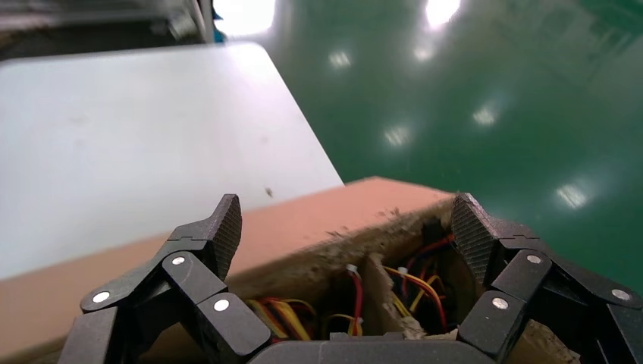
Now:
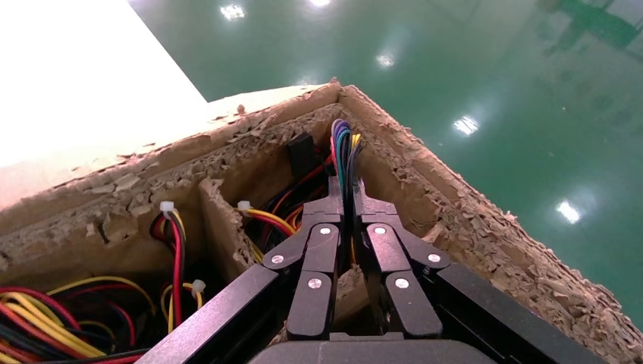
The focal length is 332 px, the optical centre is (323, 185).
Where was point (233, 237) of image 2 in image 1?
[385, 294]
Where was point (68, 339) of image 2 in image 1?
[303, 335]
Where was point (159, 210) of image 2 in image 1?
[345, 268]
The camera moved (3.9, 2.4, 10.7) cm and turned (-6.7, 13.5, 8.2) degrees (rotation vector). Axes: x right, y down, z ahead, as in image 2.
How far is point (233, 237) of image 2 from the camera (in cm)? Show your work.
In image 1: (385, 294)
Lens distortion: small
With the camera's turn undone = (385, 294) rotated by (6.7, -13.5, -8.2) degrees = (317, 247)
Disparity in x = 317 − 233 = 84 px
Pixels from centre = 317 − 323 = -6 px
Depth = (focal length × move right − pixels from centre × move ahead) / disparity = (332 × 3.9 − (-6) × 10.7) / 84 = (1294.8 − (-64.2)) / 84 = 1359 / 84 = 16.2 cm
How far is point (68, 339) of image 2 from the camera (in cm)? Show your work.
In image 1: (303, 335)
Lens distortion: small
With the camera's turn undone = (303, 335) rotated by (6.7, -13.5, -8.2) degrees = (244, 301)
Disparity in x = 244 − 68 = 176 px
Pixels from centre = 244 − 323 = -79 px
Depth = (focal length × move right − pixels from centre × move ahead) / disparity = (332 × 3.9 − (-79) × 10.7) / 176 = (1294.8 − (-845.3)) / 176 = 2140.1 / 176 = 12.2 cm
